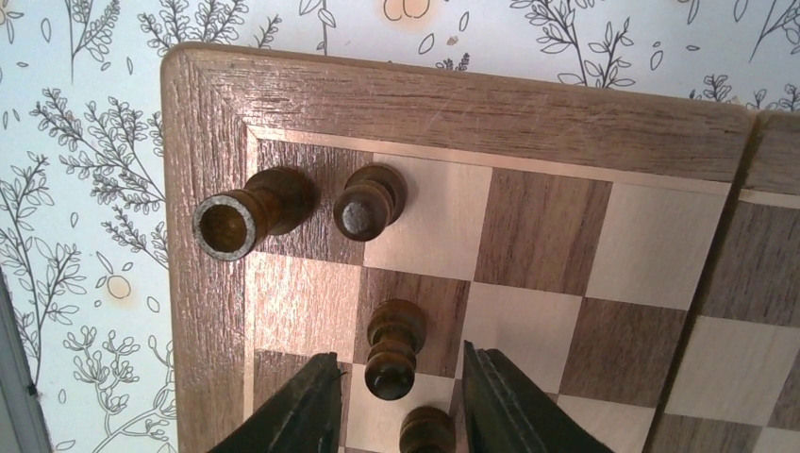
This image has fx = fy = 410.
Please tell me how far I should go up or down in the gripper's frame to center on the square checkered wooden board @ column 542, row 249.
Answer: 0.9 inches up
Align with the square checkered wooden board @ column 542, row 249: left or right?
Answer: right
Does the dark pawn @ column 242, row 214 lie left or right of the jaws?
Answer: left
